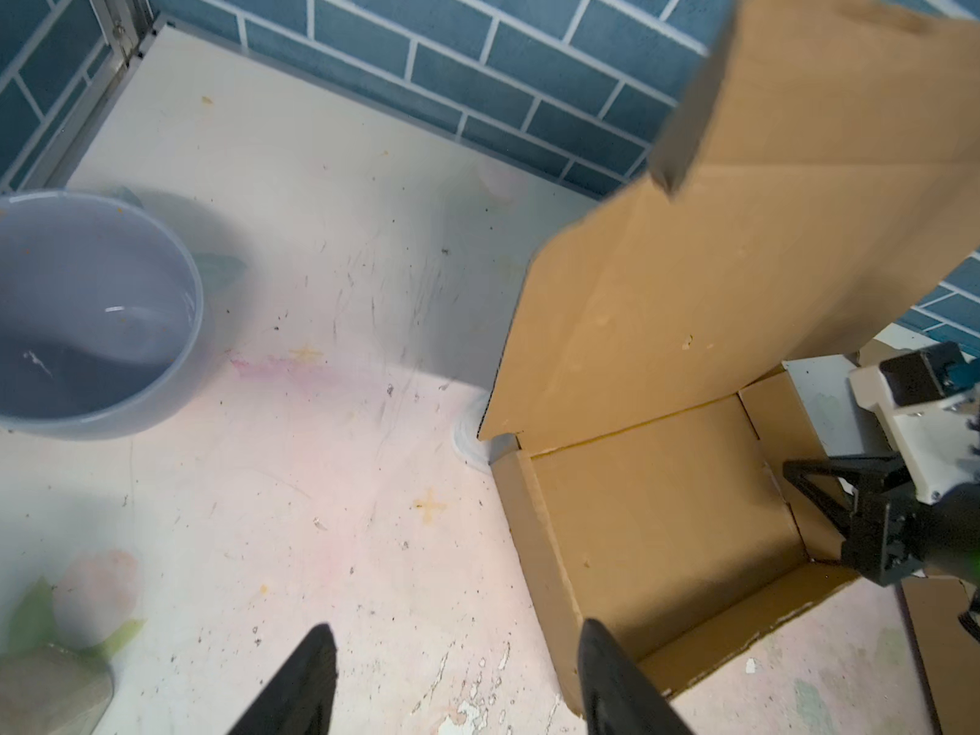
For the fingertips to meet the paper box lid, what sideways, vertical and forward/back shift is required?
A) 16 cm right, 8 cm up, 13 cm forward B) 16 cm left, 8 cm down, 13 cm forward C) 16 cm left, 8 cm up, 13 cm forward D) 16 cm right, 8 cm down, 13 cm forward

A)

